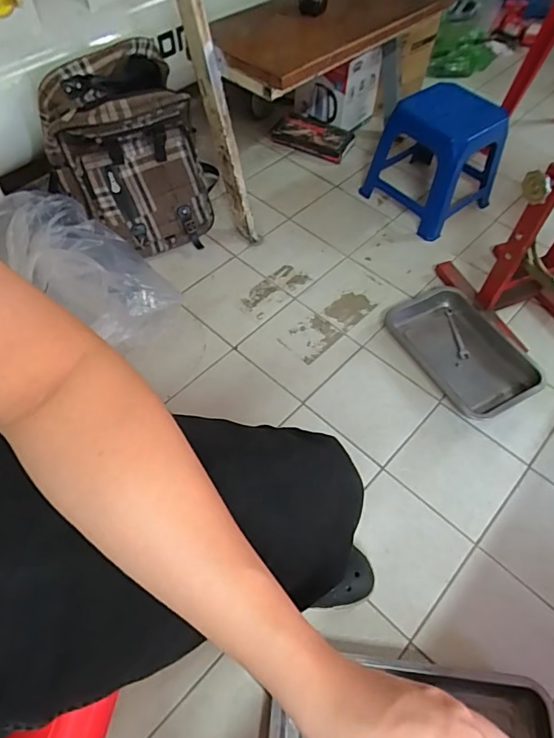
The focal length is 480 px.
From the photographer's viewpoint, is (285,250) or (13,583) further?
(285,250)

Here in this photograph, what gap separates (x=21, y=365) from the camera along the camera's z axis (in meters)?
0.243

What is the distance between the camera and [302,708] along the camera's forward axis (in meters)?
0.247

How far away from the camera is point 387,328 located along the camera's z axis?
3.415 ft

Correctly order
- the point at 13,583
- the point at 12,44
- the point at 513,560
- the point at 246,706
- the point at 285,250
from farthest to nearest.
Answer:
the point at 285,250 → the point at 12,44 → the point at 513,560 → the point at 246,706 → the point at 13,583

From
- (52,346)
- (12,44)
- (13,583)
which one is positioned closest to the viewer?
(52,346)

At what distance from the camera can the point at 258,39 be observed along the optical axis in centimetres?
90.4

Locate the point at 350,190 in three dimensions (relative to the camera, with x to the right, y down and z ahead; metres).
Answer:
(0.196, -0.478, 1.288)

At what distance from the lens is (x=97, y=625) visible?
0.306 metres

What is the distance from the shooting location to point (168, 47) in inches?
42.80

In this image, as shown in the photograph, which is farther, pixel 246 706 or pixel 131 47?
pixel 131 47

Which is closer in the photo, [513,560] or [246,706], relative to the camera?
[246,706]

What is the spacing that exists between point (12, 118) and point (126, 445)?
0.973m

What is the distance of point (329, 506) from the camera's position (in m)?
0.347

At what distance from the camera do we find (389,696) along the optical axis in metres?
0.248

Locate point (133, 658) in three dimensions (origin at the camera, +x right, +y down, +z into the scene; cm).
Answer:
(-9.8, 19.6, 32.7)

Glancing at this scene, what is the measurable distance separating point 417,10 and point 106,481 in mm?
1166

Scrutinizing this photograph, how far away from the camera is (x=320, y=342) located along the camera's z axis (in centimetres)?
103.3

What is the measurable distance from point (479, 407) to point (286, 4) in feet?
3.049

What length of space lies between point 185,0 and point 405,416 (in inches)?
33.17

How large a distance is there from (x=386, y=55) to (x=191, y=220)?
0.658m

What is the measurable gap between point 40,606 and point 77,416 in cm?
12.3

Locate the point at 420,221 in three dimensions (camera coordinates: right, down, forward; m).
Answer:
(0.352, -0.364, 1.186)
